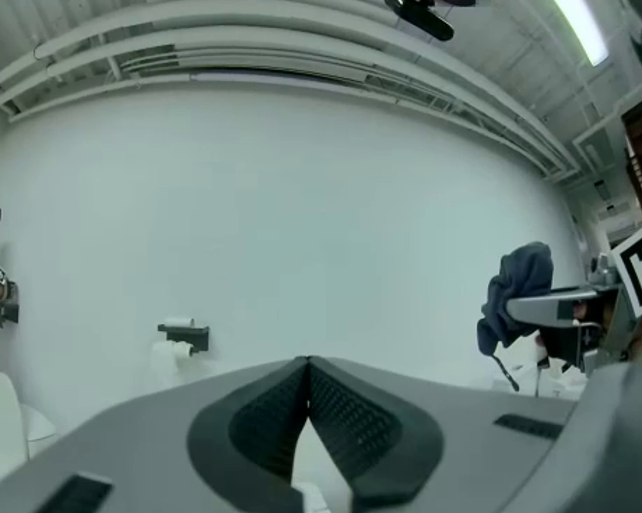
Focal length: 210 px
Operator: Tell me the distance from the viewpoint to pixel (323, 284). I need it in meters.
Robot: It's about 0.881 m away.
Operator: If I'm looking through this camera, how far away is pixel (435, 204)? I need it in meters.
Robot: 1.174 m, roughly.
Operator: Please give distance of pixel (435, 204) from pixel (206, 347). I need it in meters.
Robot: Looks like 1.372 m.
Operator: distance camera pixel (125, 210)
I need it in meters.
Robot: The depth is 0.714 m.
